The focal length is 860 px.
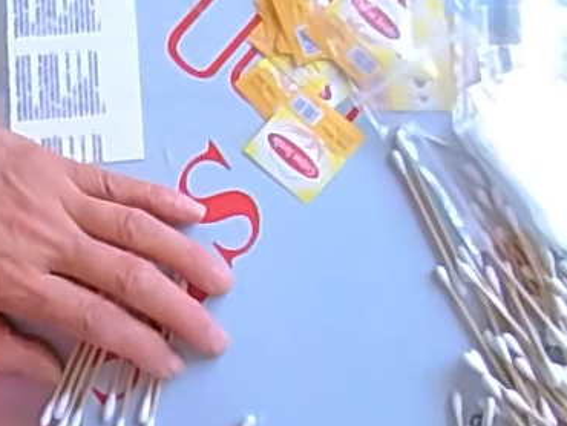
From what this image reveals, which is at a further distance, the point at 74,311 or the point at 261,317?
the point at 261,317

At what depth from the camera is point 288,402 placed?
387mm

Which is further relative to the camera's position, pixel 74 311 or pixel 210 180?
pixel 210 180

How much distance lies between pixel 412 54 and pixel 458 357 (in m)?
0.14

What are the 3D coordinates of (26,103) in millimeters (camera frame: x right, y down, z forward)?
(-119, -51, 397)

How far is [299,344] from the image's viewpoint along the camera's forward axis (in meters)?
0.39

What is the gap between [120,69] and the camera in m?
0.40

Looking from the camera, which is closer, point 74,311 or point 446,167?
point 74,311

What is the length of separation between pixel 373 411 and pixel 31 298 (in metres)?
0.15

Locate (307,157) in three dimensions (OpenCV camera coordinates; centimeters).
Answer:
(1.1, -2.6, 39.4)

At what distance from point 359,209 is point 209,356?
94 mm

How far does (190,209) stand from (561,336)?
0.561 ft

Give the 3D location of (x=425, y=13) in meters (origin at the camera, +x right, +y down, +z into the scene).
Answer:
(0.067, -0.095, 0.403)

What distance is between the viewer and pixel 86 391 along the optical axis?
0.38m

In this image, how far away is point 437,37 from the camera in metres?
0.40

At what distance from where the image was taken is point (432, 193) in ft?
1.28

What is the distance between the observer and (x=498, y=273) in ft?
1.26

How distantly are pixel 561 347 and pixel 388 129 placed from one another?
4.80 inches

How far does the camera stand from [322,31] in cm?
39.8

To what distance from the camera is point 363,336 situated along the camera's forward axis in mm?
388

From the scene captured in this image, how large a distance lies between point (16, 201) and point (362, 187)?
5.97 inches
